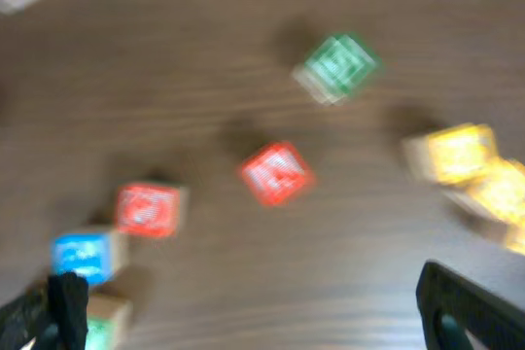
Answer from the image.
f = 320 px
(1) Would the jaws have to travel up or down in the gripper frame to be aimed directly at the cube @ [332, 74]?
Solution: up
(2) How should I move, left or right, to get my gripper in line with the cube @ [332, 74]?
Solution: right
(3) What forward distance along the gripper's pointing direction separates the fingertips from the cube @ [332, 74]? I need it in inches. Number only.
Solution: 5.1
